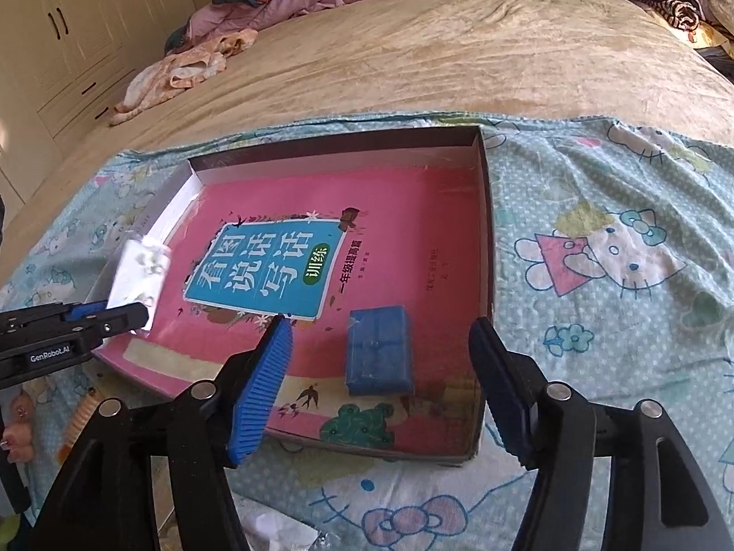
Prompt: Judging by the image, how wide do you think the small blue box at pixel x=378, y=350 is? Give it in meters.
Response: 0.030 meters

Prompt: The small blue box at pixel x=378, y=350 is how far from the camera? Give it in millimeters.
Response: 153 millimeters

